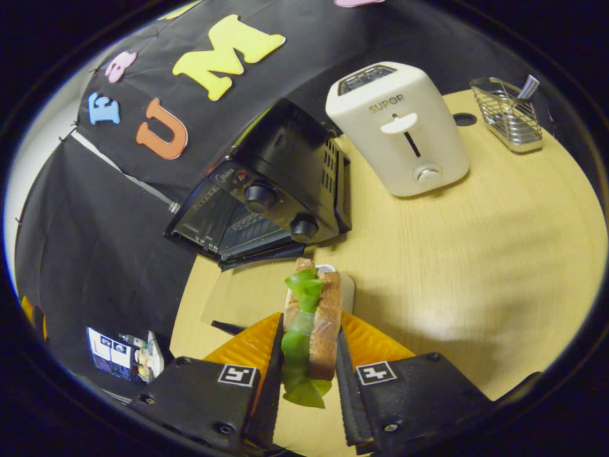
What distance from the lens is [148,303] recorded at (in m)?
0.90

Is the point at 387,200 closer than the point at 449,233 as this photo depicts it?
No

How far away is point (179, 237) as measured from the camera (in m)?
0.39

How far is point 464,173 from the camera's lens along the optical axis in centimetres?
17.6

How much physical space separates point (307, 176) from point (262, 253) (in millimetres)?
196

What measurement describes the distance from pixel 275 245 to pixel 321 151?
0.19 meters

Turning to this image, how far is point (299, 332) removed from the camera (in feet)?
0.31

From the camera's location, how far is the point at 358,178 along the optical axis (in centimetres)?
33.0

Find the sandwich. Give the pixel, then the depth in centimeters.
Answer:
[311,331], 9.6 centimeters

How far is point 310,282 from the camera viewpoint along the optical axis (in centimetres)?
11.6

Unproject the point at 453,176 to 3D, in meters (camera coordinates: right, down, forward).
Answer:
(0.169, -0.068, 0.178)

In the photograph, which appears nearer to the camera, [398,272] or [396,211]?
[398,272]

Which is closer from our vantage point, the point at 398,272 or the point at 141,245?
the point at 398,272

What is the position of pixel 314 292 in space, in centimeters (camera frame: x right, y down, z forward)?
(0.6, 4.3, 11.4)

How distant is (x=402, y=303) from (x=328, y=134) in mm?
338

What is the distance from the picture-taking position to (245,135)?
0.626 ft

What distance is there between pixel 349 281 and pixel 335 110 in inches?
7.79

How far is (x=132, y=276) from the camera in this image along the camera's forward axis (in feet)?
2.96
